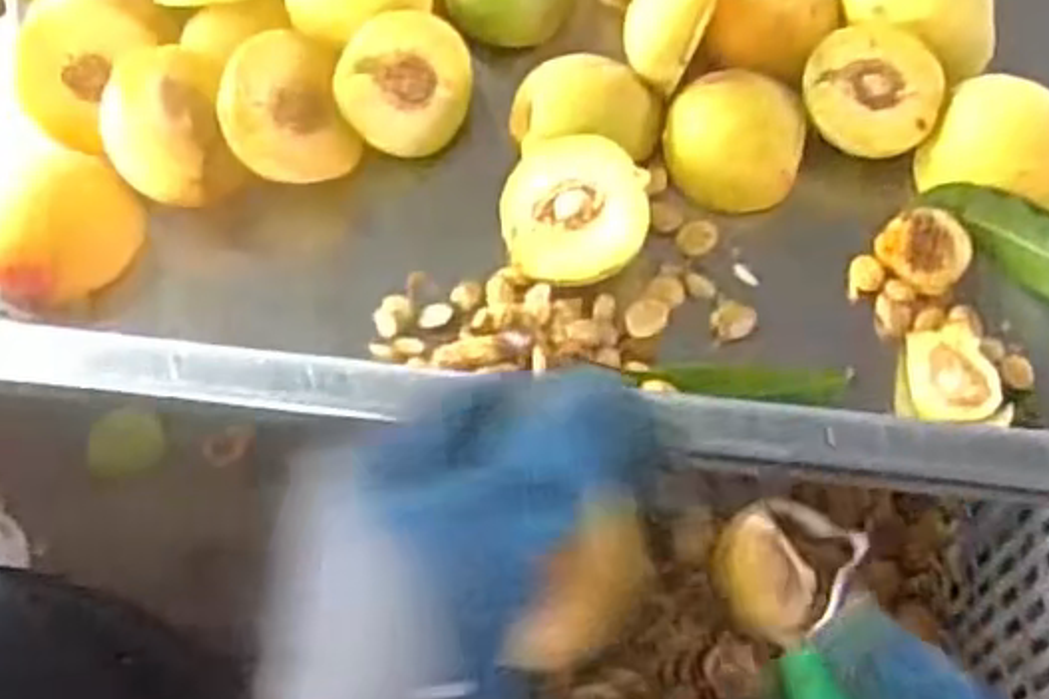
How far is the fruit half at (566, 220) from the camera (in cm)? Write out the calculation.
Edge pixels: (498, 212), (652, 213)
True span ≈ 6.1 cm
Span in pixels = √((652 − 498)² + (213 − 212)²) = 154 px
Focal length ≈ 1170 px
Depth = focal length × true span ÷ span in pixels = 1170 × 6.1 ÷ 154 = 46.3 cm
